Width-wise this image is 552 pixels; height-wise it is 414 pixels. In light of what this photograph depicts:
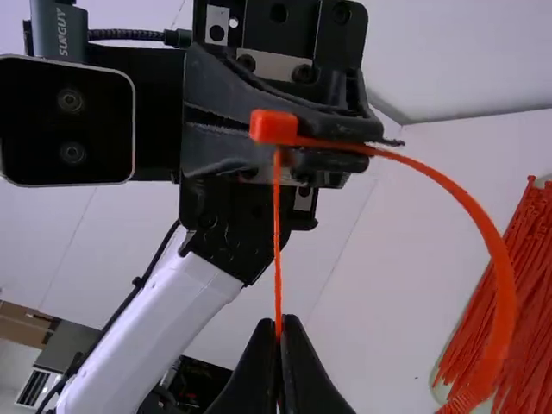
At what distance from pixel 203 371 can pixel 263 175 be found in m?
1.940

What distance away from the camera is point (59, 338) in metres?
1.503

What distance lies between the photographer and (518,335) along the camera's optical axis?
0.439 metres

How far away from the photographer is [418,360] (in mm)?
558

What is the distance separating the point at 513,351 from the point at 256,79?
0.513 metres

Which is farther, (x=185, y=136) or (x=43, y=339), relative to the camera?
(x=43, y=339)

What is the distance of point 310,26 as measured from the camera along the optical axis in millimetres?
134

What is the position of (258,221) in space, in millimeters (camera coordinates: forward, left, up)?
(156, 9, -5)

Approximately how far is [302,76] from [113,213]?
710 millimetres

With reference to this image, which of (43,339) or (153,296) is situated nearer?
(153,296)

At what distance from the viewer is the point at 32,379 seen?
3.376 m

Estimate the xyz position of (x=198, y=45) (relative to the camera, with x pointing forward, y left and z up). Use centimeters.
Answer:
(11.1, 2.6, 5.5)

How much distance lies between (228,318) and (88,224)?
0.393 m

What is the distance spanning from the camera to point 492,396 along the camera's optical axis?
1.437 ft

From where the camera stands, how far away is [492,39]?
50.3 cm

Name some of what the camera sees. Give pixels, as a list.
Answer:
- curve (492, 250)

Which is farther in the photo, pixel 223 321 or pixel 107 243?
pixel 223 321

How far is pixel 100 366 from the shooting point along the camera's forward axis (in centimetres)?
24.9
